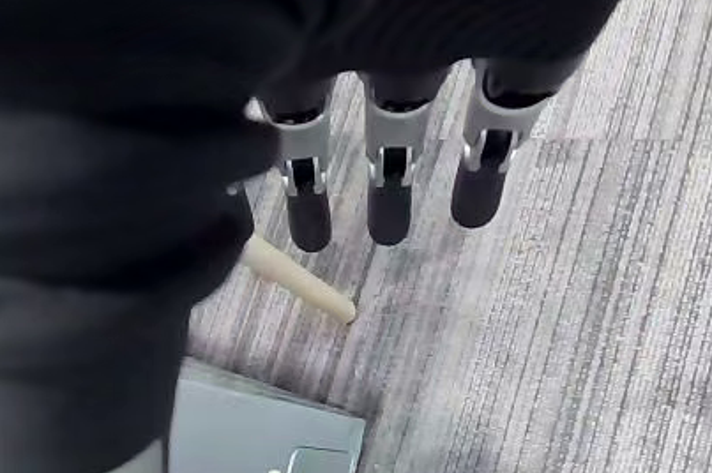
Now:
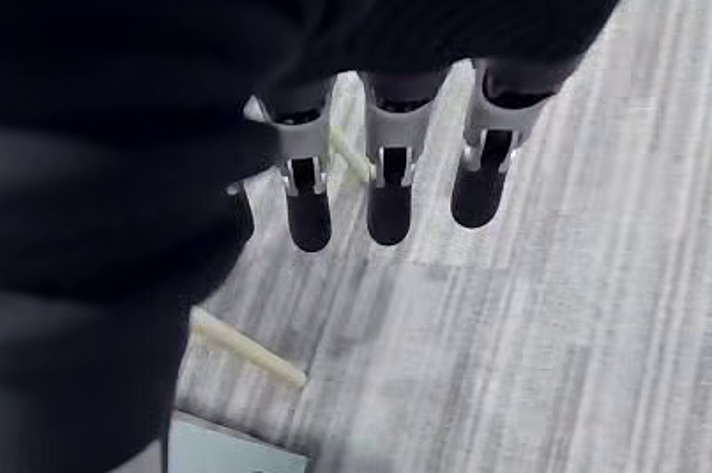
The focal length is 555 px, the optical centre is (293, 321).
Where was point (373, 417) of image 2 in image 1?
[460, 360]
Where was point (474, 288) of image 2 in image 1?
[616, 167]
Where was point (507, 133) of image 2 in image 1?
on the gripper
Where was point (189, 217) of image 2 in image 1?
on the gripper
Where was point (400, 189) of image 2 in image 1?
on the gripper
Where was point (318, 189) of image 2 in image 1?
on the gripper
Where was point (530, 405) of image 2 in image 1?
out of view
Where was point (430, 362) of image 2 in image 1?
[547, 280]
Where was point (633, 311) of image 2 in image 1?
out of view
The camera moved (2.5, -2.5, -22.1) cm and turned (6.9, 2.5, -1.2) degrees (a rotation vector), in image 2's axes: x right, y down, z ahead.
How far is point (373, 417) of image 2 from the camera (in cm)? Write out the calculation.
Match in image 1: (460, 360)
Lens distortion: small
Corrected for the turn = (460, 360) rotated by (-6.9, -2.5, 1.2) degrees = (435, 430)
Parallax in x = 435 − 373 = 62 px
Pixels from centre = 435 − 293 = 142 px
Depth = (focal length × move right − pixels from centre × move ahead) / parallax = (555 × 2.5 − 142 × (-22.1)) / 62 = (1387.5 − (-3138.2)) / 62 = 4525.7 / 62 = 73.0 cm
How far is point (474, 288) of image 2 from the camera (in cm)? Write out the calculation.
Match in image 1: (616, 167)
Lens distortion: small
Corrected for the turn = (616, 167) rotated by (-6.9, -2.5, 1.2) degrees = (579, 246)
Parallax in x = 579 − 474 = 105 px
Pixels from centre = 579 − 293 = 286 px
Depth = (focal length × move right − pixels from centre × move ahead) / parallax = (555 × 2.5 − 286 × (-22.1)) / 105 = (1387.5 − (-6320.6)) / 105 = 7708.1 / 105 = 73.4 cm
